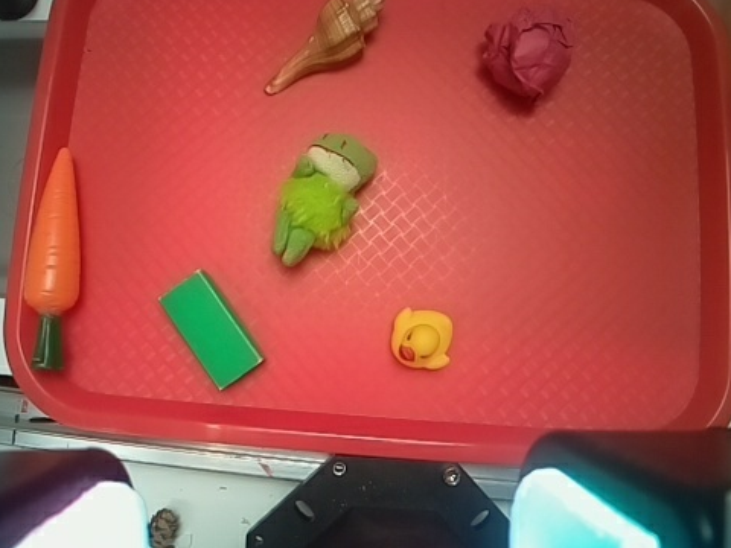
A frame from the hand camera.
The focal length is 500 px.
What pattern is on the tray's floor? It has a fine crisscross, woven-looking texture.
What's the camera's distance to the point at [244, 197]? approximately 28.9 centimeters
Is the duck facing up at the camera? Yes, it's seen from above.
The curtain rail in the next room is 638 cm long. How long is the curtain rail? The curtain rail is 638 cm long.
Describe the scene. A red tray holds a toy carrot, a spiral shell, a crumpled pinkish-red ball, a green plush-like figure, a green block and a small yellow duck. Parts of a dark gripper show along the bottom edge, with a pale surface and a small pine cone visible beyond the tray.
